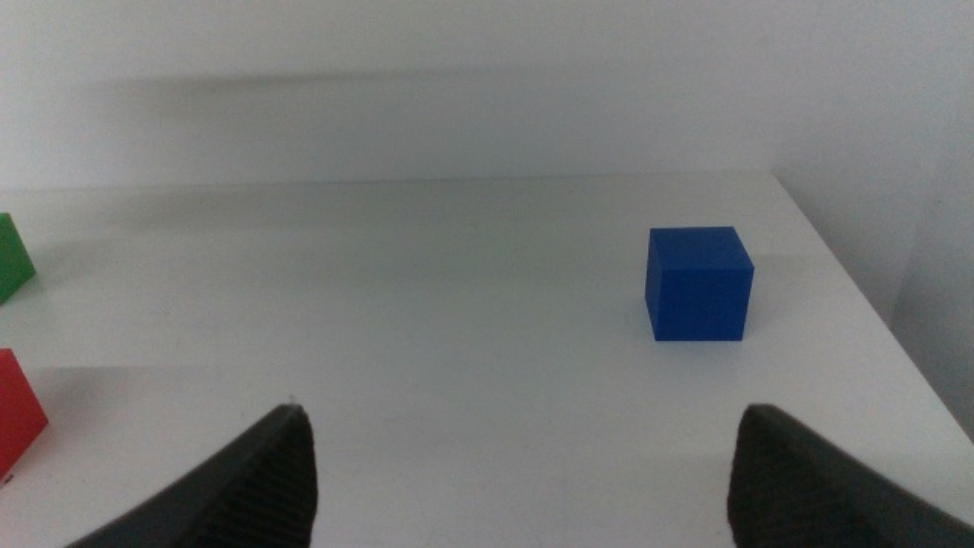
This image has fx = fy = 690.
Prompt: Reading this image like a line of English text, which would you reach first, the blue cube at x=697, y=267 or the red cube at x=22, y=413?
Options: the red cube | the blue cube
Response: the red cube

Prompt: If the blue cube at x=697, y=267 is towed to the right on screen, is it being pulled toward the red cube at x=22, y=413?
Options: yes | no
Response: no

